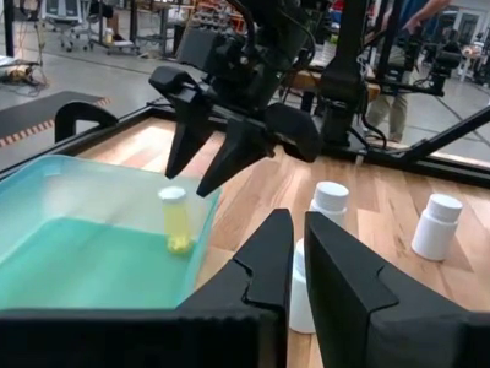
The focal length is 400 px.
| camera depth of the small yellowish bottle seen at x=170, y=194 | 38 cm |
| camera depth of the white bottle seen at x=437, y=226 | 45 cm |
